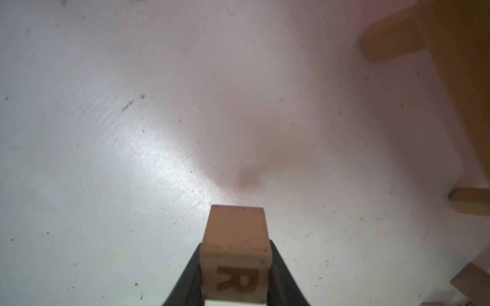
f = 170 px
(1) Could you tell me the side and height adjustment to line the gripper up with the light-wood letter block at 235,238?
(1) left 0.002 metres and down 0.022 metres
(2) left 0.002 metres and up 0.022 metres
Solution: 2
